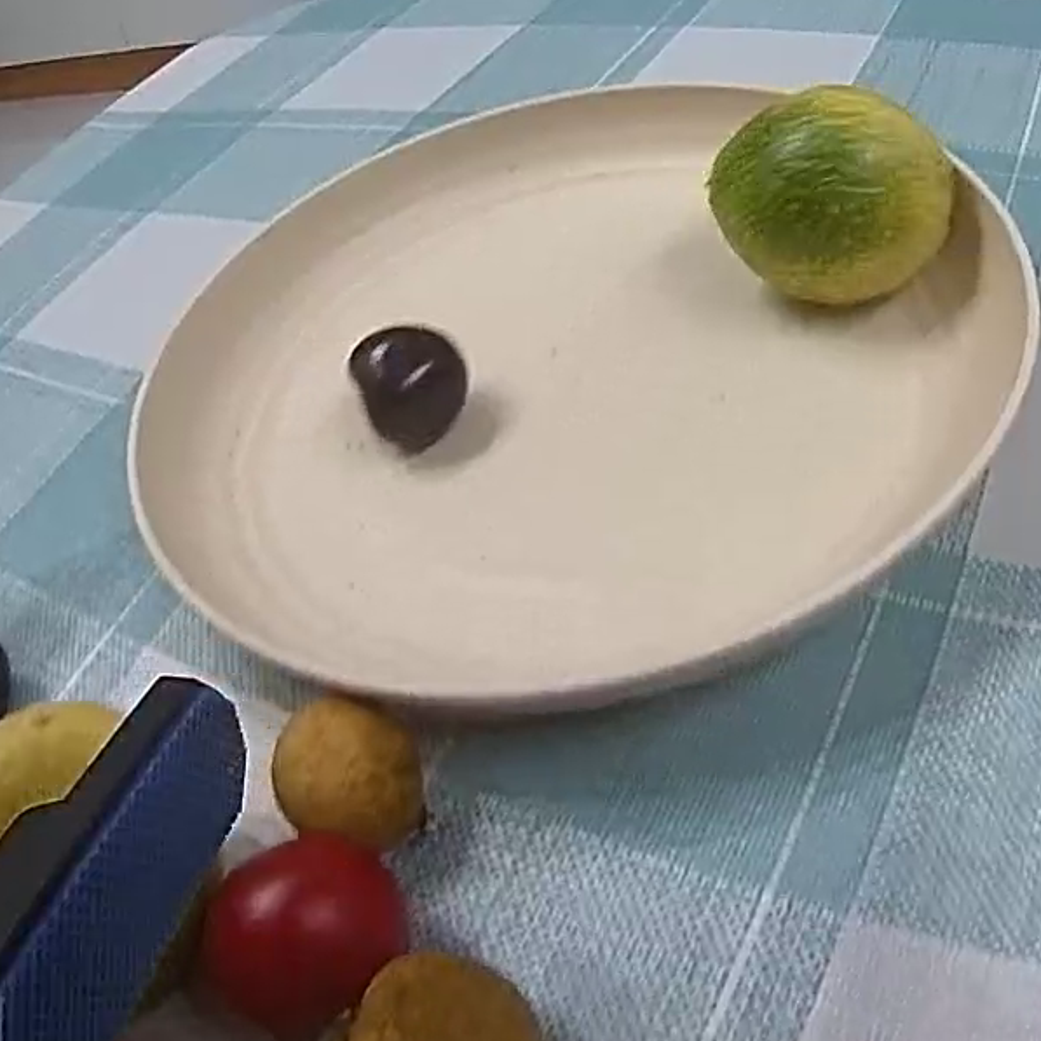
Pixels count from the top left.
**From the camera's viewpoint, would 'go right of the big yellow-green fruit seen at x=830, y=190' be a good hint for finding the red tomato seen at x=307, y=921?**
no

**Considering only the red tomato seen at x=307, y=921 and the big yellow-green fruit seen at x=830, y=190, is the red tomato seen at x=307, y=921 in the foreground or the background?**
the foreground

**Sweeping the big yellow-green fruit seen at x=830, y=190 farther from the red tomato seen at x=307, y=921: fingers go on which side of the big yellow-green fruit seen at x=830, y=190, right or left, in the camera view?**
left

**Compared with the red tomato seen at x=307, y=921, does the big yellow-green fruit seen at x=830, y=190 have more room between it and the photo's bottom edge?**
yes

**Rotate the picture 90 degrees clockwise: which edge, bottom or top, is the plate seen at x=677, y=464 now closer to?**
bottom

**To spot the plate seen at x=677, y=464 near the beginning of an edge-to-edge sweep of the photo, should the sweep begin at the left or right edge?**
right

